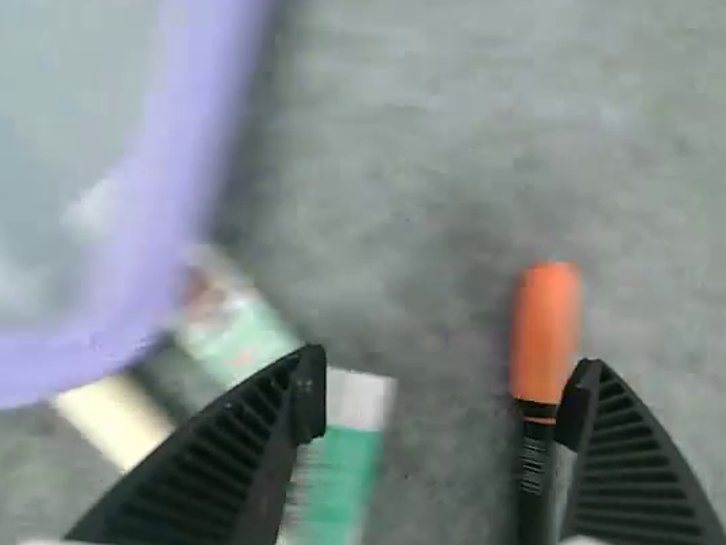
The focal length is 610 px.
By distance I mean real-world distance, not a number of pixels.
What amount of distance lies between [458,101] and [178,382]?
0.382 feet

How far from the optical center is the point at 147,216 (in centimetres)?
14.9

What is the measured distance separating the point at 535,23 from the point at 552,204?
0.202ft

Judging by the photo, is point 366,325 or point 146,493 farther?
point 366,325

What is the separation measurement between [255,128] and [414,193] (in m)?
0.050

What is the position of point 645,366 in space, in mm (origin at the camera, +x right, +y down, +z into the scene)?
(97, 32, 207)

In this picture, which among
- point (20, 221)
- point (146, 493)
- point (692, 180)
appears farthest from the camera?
point (692, 180)

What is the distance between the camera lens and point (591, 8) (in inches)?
8.44

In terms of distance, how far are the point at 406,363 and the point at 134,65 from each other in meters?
0.107

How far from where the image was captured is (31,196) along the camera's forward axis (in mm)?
143

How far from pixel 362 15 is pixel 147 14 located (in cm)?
6.0

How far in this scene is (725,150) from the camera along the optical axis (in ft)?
0.765

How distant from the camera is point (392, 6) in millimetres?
184

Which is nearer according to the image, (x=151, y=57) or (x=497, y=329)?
(x=151, y=57)

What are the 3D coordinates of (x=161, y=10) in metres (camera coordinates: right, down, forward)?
(-0.052, -0.067, 0.158)

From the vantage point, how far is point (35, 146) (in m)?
0.144

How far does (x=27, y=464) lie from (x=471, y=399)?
11.6 cm

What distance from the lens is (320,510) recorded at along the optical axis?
5.87 inches

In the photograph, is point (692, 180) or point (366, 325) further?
point (692, 180)

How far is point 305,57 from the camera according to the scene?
17.2 centimetres

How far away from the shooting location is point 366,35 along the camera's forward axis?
179mm

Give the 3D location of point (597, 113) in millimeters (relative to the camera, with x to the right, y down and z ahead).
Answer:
(82, -55, 210)

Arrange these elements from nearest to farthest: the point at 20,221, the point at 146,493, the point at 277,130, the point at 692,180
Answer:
the point at 146,493 < the point at 20,221 < the point at 277,130 < the point at 692,180
